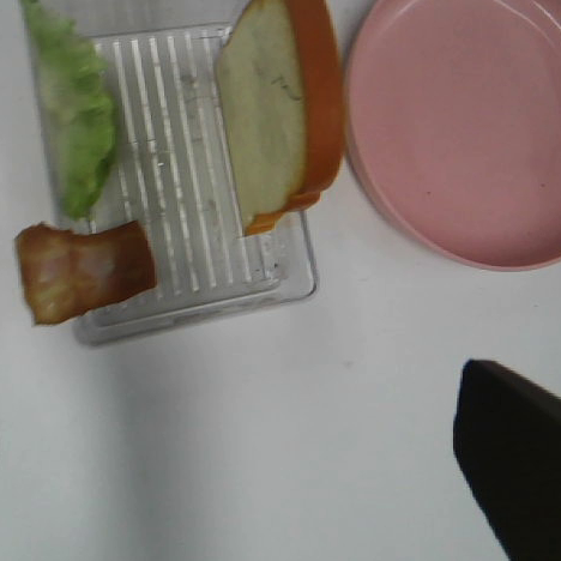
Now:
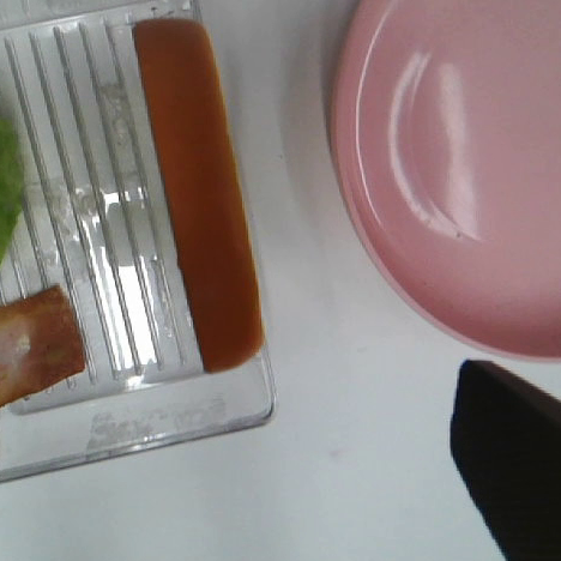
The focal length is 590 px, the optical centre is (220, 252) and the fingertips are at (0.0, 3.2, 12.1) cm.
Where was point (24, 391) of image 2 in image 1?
[108, 300]
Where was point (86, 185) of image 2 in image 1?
[167, 147]
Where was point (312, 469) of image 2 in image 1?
[332, 375]
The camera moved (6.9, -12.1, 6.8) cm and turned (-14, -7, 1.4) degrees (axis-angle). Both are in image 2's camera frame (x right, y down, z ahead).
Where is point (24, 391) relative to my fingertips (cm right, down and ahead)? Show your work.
Same point in image 1: (108, 300)
Lens distortion: small
Corrected for the turn = (108, 300) rotated by (14, 7, -1.4) degrees = (180, 157)
Shift in y = 157 − 391 = -234 px
Pixels from centre = 157 − 252 = -95 px
Depth = (focal length × move down − pixels from centre × move ahead) / shift = (590 × (-12.1) − (-95) × 6.8) / (-234) = (-7139 − (-646)) / (-234) = -6493 / (-234) = 27.7 cm
Right of the camera = (x − centre x) × depth / focal length = (24 − 220) × 27.7 / 590 = -9.2 cm
Down from the camera = (y − centre y) × depth / focal length = (391 − 252) × 27.7 / 590 = 6.5 cm
Offset = (right, down, depth) − fingertips = (-9.2, 6.5, 27.7) − (0.0, 3.2, 12.1) = (-9.2, 3.3, 15.6) cm
Between the fingers? no
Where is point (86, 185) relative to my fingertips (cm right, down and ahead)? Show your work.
Same point in image 1: (167, 147)
Lens distortion: small
Corrected for the turn = (167, 147) rotated by (14, 7, -1.4) degrees = (234, -11)
Shift in y = -11 − 185 = -196 px
Pixels from centre = -11 − 252 = -263 px
Depth = (focal length × move down − pixels from centre × move ahead) / shift = (590 × (-12.1) − (-263) × 6.8) / (-196) = (-7139 − (-1788.4)) / (-196) = -5350.6 / (-196) = 27.3 cm
Right of the camera = (x − centre x) × depth / focal length = (86 − 220) × 27.3 / 590 = -6.2 cm
Down from the camera = (y − centre y) × depth / focal length = (185 − 252) × 27.3 / 590 = -3.1 cm
Offset = (right, down, depth) − fingertips = (-6.2, -3.1, 27.3) − (0.0, 3.2, 12.1) = (-6.2, -6.3, 15.2) cm
Between the fingers? no
